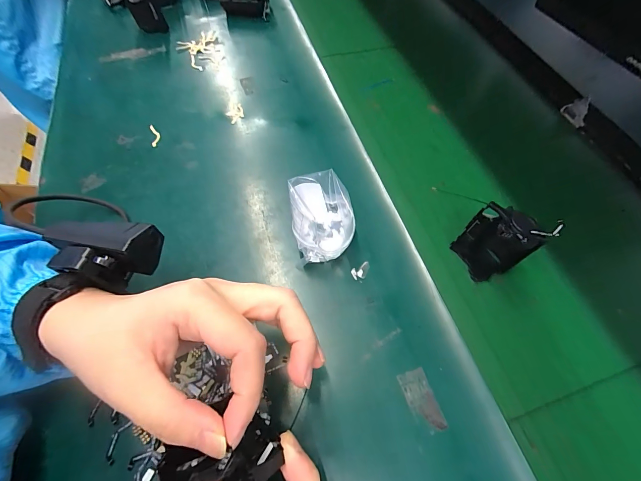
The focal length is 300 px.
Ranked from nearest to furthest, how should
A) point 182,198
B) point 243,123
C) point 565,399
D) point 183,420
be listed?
point 183,420 → point 565,399 → point 182,198 → point 243,123

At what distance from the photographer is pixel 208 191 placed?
32.8 cm

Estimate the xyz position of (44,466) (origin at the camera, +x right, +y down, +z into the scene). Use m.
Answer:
(-0.195, 0.159, 0.216)

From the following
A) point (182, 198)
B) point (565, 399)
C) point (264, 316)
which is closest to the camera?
point (264, 316)

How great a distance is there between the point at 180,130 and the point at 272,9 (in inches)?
11.83

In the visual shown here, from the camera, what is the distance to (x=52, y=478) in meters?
0.213

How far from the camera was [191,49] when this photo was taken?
45.5 cm

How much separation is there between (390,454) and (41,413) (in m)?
0.258

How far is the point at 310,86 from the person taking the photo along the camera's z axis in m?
0.394

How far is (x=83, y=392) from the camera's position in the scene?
232 mm

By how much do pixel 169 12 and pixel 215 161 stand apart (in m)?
0.364

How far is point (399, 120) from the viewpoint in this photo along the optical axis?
1.366 feet

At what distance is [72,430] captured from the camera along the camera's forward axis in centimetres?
22.3

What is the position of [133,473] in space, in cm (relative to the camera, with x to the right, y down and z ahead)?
(-13.0, 16.2, 21.3)

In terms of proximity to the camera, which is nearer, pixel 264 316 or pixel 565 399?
pixel 264 316

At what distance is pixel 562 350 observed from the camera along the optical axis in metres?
0.269

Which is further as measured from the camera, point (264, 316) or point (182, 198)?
point (182, 198)

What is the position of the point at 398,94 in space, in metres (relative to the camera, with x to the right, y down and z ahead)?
(0.111, -0.208, 0.432)

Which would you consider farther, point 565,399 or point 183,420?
point 565,399

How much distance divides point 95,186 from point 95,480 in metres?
0.271

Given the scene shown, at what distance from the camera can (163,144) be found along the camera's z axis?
0.365 m

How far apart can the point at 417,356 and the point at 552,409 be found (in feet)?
0.373

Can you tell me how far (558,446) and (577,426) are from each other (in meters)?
0.024
